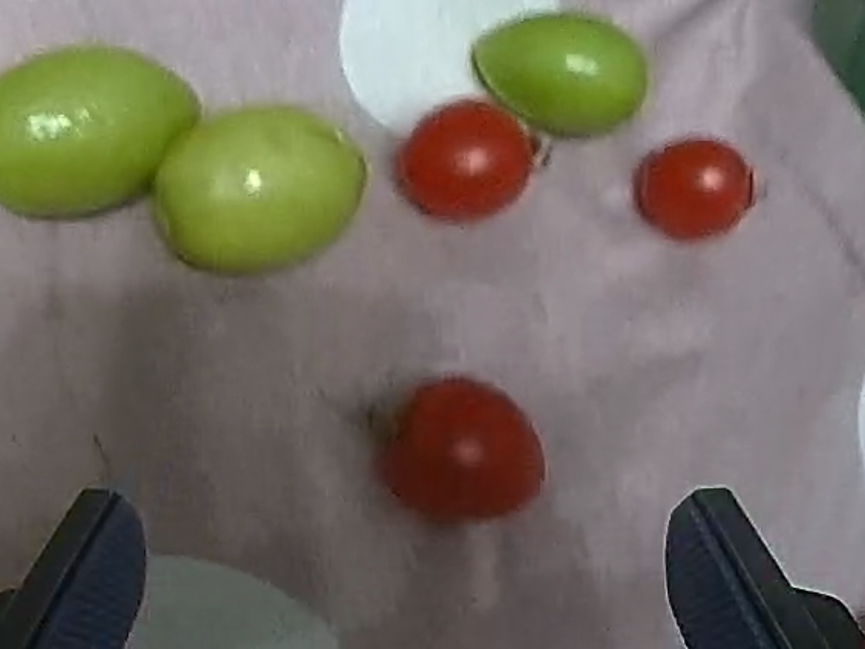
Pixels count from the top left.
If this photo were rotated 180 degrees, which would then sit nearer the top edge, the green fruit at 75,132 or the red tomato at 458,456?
the red tomato
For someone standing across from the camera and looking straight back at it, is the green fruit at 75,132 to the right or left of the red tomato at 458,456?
right
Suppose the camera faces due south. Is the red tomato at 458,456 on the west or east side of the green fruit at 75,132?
west
